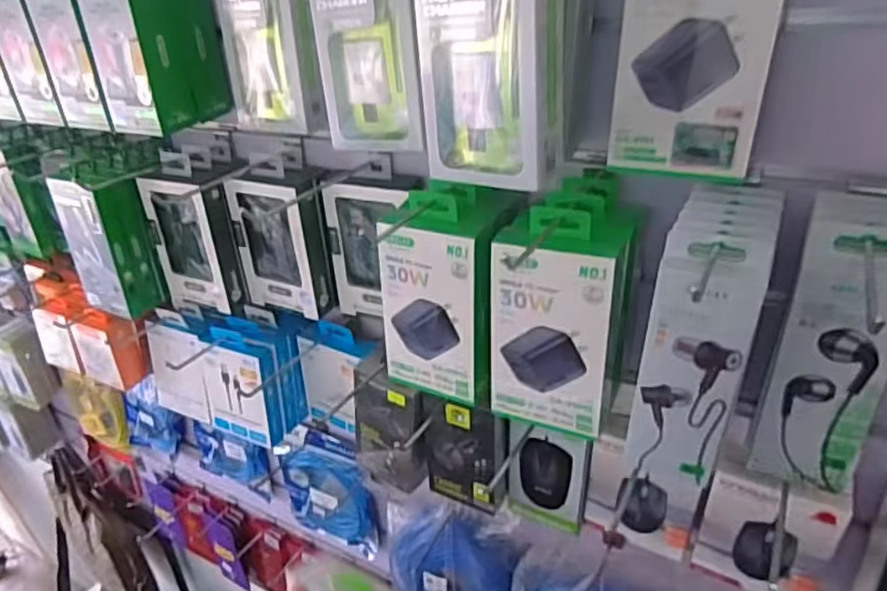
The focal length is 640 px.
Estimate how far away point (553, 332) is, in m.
0.49
